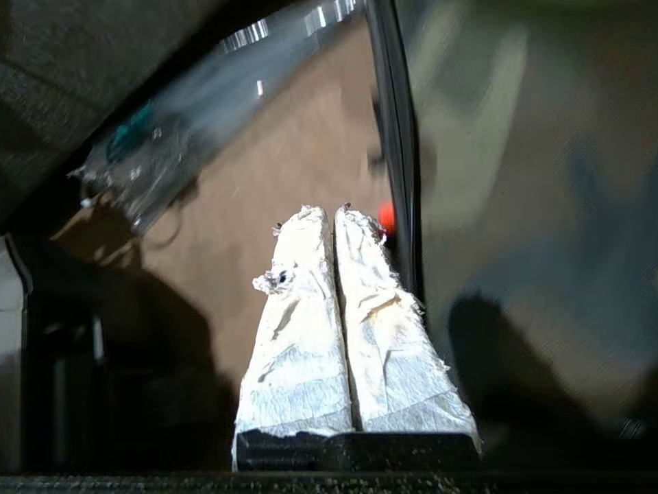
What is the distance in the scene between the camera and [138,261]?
0.713 m

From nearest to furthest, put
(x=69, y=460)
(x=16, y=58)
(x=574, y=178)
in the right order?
1. (x=574, y=178)
2. (x=69, y=460)
3. (x=16, y=58)

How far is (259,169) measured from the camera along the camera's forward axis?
0.613 meters

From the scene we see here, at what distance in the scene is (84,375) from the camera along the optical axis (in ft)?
1.275

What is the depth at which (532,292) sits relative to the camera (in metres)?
0.222

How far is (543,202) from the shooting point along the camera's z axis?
22.7 centimetres

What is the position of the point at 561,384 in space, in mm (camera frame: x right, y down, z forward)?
(106, 63, 210)

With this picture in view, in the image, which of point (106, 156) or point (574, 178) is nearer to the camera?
point (574, 178)

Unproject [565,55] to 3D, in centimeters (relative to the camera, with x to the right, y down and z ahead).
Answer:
(12.0, -9.8, 23.4)

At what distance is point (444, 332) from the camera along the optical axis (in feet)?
0.793

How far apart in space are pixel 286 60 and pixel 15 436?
53.0 centimetres

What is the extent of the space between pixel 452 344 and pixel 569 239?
0.076m

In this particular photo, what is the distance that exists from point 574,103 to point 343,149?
0.337m

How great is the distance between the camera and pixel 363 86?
0.550 metres

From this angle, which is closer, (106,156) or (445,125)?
(445,125)

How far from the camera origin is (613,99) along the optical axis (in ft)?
0.724

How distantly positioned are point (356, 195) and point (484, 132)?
27.7 centimetres

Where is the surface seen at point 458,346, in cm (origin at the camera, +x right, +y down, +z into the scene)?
(6.7, 5.2, 23.6)

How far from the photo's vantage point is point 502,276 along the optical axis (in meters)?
0.231

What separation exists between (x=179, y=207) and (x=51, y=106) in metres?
0.234

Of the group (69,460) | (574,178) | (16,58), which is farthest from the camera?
(16,58)

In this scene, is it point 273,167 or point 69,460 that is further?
point 273,167

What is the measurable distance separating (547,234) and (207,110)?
1.782 ft
